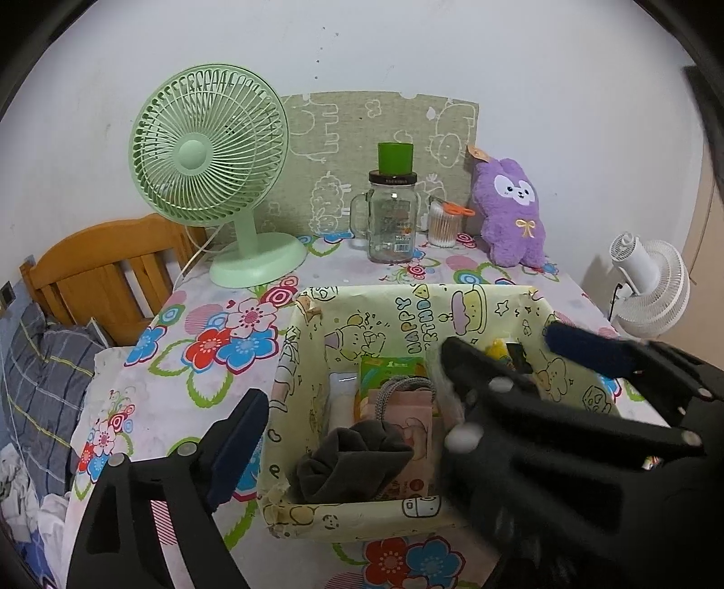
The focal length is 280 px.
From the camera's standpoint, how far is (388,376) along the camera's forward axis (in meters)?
0.200

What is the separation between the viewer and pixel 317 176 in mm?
469

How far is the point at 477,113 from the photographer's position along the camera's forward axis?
0.395 meters

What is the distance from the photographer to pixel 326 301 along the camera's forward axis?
200mm

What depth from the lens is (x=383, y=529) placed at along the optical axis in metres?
0.083

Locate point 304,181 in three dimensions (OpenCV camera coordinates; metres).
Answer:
(-0.113, -0.254, 0.473)

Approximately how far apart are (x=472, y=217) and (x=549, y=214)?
0.235 m

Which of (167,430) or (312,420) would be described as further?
(167,430)

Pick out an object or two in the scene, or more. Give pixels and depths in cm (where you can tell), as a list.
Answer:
- pink packet (407,408): 15.9 cm
- green packet (393,369)
- cotton-swab holder (443,224): 46.0 cm
- yellow cartoon-print storage box (407,313): 20.7 cm
- green desk fan (213,168): 24.7 cm
- white fan (651,290)

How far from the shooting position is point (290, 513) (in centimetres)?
8.3

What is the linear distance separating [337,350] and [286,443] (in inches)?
4.56

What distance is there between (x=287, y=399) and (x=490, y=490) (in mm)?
110

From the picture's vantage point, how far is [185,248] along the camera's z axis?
0.480 meters

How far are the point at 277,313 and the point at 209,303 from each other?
11.8 cm

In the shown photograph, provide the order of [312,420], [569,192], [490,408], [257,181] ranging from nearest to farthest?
[490,408] < [312,420] < [257,181] < [569,192]

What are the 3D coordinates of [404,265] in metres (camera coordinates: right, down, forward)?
(0.062, -0.080, 0.428)

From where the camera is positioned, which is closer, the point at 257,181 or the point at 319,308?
the point at 319,308

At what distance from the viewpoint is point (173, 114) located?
190 millimetres
